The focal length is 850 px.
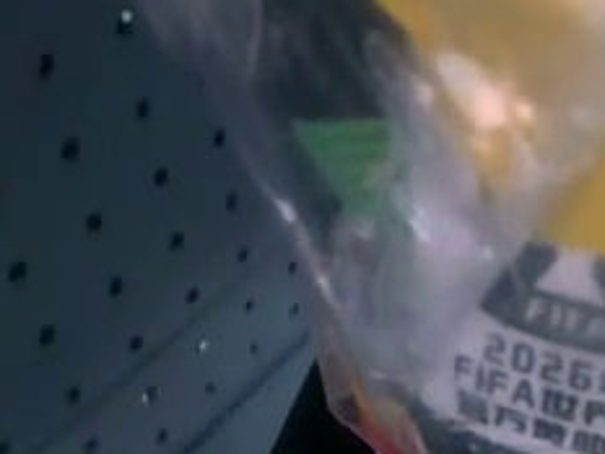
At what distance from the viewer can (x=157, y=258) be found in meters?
0.281

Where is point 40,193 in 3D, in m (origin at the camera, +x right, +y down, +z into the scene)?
(-0.064, -0.008, 0.238)

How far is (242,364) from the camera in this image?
34.1 cm

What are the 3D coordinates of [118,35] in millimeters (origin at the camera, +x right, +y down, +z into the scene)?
(-45, -50, 239)

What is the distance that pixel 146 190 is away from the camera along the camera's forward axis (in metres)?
0.268

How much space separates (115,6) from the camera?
9.25 inches

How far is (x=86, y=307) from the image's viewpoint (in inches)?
10.45

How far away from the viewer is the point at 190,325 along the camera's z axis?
306 mm

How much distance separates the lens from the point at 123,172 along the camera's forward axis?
10.15 inches

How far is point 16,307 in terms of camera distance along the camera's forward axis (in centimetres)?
24.5

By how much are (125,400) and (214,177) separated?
0.255 feet

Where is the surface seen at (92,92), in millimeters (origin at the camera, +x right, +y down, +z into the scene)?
(-52, -35, 238)

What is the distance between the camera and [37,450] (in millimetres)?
272
